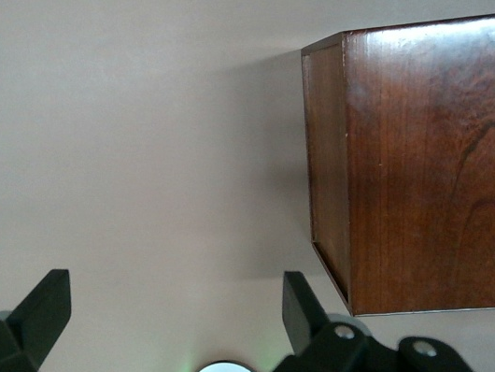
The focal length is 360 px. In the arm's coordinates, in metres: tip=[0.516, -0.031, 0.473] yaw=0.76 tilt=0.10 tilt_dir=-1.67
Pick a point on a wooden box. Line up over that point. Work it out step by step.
Wooden box: at (412, 169)
Where the gripper would land: (213, 147)
Error right in the image ≈ 0.235 m
Error up in the image ≈ 0.002 m
Image right, in the arm's axes = (cos(yaw), sin(yaw)) = (cos(0.76), sin(0.76)) = (0.725, 0.689)
Image up, in the arm's axes = (-sin(yaw), cos(yaw)) = (-0.689, 0.725)
Move = error right × image right + error up × image up = 0.235 × (0.725, 0.689) + 0.002 × (-0.689, 0.725) = (0.169, 0.163) m
Target = tip + move = (0.516, -0.031) + (0.169, 0.163) = (0.685, 0.132) m
Distance to move = √(0.169² + 0.163²) = 0.235 m
Lined up before the move (within 0.02 m)? 0.235 ≥ 0.02, so no
